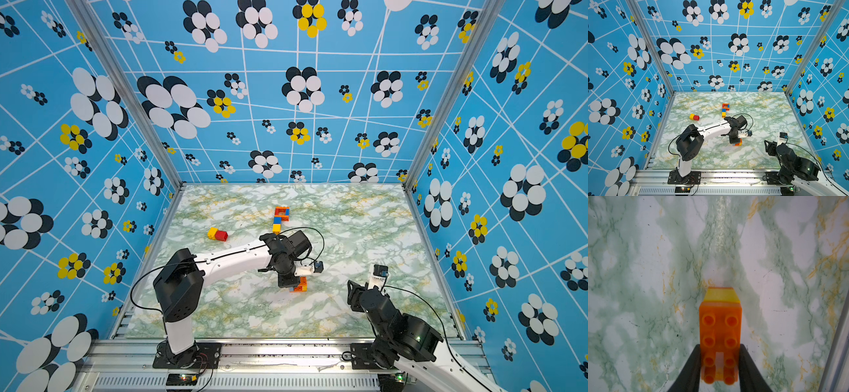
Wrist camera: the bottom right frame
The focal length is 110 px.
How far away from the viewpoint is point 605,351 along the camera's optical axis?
0.16 m

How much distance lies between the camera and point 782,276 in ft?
0.44

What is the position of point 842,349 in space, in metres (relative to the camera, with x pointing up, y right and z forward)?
(-0.075, 0.180, 0.165)

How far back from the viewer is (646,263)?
127 millimetres

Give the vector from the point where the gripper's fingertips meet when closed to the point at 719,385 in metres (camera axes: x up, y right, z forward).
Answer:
(-0.085, 0.002, 0.078)

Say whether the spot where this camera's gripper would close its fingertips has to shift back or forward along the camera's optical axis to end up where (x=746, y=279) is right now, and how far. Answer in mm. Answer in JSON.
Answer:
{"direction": "forward", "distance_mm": 37}

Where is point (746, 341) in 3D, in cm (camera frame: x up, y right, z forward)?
(-6.2, 3.9, 15.8)

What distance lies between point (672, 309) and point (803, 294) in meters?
0.17

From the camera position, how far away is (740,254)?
12.7cm

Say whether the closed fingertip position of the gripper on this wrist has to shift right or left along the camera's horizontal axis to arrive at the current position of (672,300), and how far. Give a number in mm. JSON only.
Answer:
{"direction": "left", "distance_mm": 58}

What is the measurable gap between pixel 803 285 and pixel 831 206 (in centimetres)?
8.5

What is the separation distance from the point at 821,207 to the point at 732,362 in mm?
175

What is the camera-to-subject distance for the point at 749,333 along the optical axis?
0.15m

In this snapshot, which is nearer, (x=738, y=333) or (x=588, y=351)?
(x=738, y=333)

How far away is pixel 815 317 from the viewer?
151 millimetres

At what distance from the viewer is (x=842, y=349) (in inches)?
6.50

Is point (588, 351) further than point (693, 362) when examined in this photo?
Yes

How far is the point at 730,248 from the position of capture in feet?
0.41

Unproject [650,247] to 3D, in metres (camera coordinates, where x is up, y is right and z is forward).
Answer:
(0.050, -0.078, 0.123)

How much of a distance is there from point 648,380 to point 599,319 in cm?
10.7

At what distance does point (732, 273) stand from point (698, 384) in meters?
0.10

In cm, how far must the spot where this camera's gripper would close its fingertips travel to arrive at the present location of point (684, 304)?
7.0

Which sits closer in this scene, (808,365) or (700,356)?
(700,356)

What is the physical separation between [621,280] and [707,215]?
12.6 centimetres

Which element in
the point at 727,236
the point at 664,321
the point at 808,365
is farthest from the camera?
the point at 808,365

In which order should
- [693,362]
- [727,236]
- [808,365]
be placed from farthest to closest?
[808,365], [727,236], [693,362]

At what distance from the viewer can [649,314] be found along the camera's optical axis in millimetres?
144
